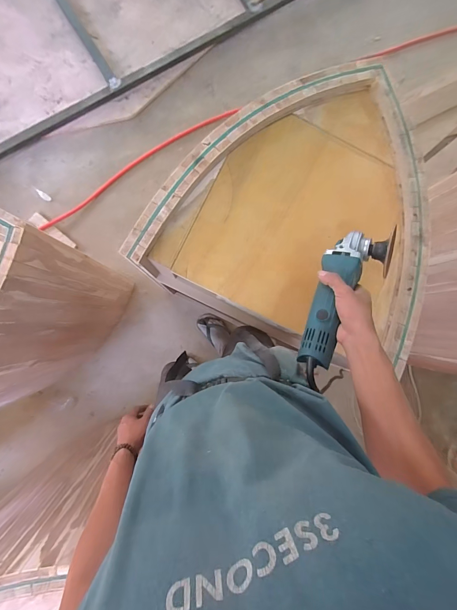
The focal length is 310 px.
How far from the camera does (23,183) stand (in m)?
1.52

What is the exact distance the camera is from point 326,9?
159.3 centimetres

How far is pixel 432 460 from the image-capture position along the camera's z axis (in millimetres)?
368

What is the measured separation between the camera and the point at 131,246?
58.0 centimetres

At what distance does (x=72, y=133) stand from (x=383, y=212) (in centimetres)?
152.7

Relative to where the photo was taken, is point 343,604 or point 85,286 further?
point 85,286

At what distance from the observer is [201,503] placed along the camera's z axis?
256 millimetres

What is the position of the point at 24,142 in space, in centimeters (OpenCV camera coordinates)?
(-100.2, -79.6, 151.6)

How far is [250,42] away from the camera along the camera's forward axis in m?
1.59

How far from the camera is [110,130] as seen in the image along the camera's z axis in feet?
4.99

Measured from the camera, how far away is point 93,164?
1525mm

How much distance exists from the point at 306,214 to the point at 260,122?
0.21 m

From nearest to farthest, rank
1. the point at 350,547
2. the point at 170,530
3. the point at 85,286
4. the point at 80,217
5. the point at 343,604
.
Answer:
1. the point at 343,604
2. the point at 350,547
3. the point at 170,530
4. the point at 85,286
5. the point at 80,217

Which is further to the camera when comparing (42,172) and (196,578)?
(42,172)

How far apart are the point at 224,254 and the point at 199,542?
49.6cm

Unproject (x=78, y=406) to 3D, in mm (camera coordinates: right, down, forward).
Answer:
(-726, 490, 1492)

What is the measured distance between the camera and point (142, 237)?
583 millimetres

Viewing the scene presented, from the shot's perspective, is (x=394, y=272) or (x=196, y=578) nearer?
(x=196, y=578)

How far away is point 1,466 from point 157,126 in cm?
185.1

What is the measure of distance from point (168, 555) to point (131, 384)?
1.42 meters

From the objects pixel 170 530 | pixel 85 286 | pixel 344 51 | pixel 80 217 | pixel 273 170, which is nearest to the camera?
pixel 170 530

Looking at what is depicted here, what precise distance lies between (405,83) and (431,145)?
0.46 meters

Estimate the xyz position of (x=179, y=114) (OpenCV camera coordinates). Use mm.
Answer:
(-252, -982, 1595)
